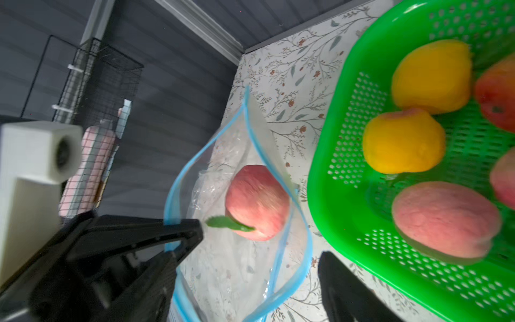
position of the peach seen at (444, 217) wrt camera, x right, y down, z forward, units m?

(0.163, 0.046, 0.151)

